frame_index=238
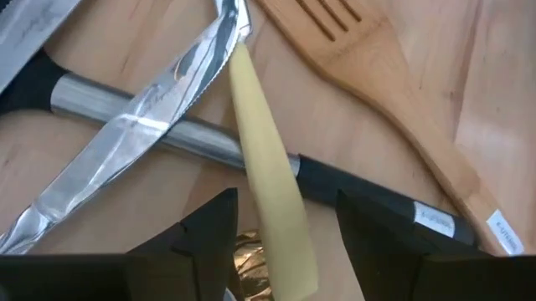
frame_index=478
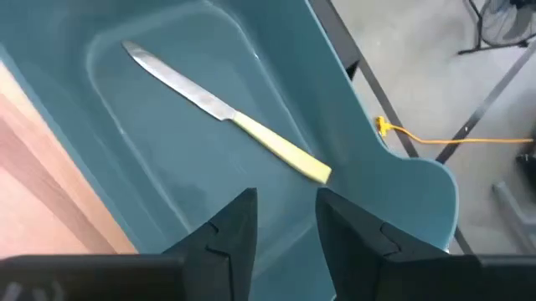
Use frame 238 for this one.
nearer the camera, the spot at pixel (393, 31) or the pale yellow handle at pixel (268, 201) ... pale yellow handle at pixel (268, 201)
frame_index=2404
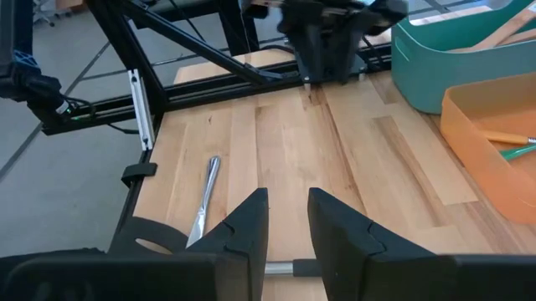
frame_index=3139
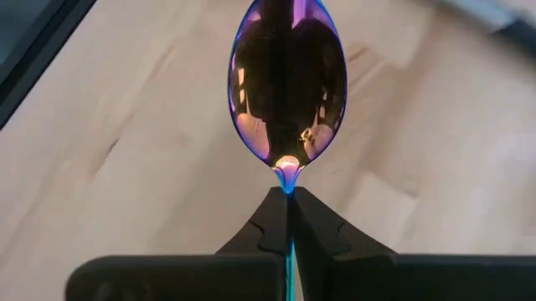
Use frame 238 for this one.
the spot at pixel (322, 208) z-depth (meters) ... 0.142
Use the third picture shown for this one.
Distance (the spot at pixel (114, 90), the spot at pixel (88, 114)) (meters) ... 2.194
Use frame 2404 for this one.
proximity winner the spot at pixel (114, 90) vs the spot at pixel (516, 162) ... spot at pixel (516, 162)
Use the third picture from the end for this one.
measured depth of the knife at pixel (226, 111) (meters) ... 0.248
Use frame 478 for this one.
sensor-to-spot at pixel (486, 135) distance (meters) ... 2.026
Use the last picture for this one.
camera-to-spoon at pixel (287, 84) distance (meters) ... 0.098
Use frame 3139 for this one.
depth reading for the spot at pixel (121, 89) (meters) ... 0.161
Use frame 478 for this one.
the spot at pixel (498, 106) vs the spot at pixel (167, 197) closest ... spot at pixel (167, 197)
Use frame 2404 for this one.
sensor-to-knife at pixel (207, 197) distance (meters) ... 0.406
